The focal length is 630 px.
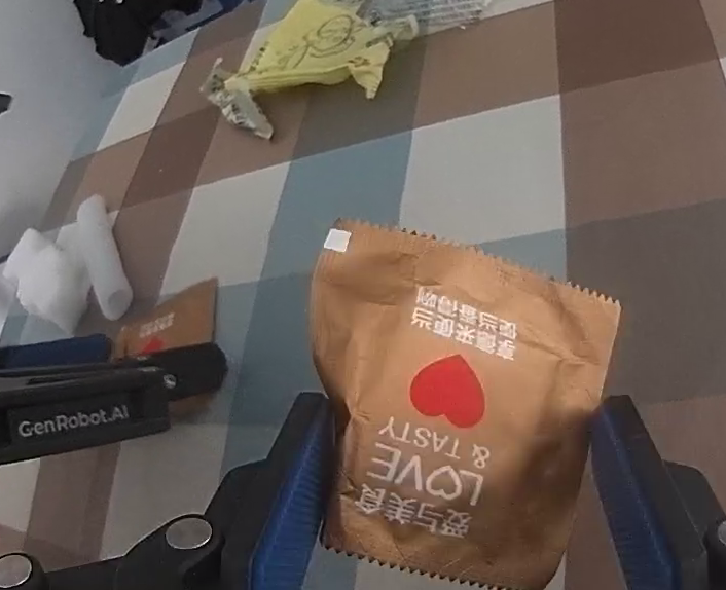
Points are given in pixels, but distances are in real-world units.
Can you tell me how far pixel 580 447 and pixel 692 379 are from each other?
64mm

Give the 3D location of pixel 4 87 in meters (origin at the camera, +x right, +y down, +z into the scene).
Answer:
(-0.741, -0.390, 1.084)

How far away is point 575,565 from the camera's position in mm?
149

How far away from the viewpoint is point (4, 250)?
43.11 inches

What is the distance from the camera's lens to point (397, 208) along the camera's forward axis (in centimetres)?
24.2

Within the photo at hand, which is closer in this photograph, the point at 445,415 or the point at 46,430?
the point at 445,415

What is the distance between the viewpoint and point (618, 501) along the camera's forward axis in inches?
3.64

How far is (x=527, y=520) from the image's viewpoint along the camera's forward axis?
10.8 cm

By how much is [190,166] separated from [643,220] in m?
0.244

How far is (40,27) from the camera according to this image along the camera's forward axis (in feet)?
3.741

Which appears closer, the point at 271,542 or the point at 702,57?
the point at 271,542

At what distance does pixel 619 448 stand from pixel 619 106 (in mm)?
155

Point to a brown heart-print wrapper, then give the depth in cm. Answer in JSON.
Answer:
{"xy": [456, 405], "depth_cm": 10.8}

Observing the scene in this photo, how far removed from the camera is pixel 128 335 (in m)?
0.291

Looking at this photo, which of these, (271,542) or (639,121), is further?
(639,121)

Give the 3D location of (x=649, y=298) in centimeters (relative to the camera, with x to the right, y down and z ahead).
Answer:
(8.3, 0.2, 17.1)

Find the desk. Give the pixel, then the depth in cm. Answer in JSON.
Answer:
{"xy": [666, 148], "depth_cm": 19.0}

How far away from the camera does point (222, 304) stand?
269 millimetres

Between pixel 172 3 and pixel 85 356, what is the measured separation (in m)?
1.055
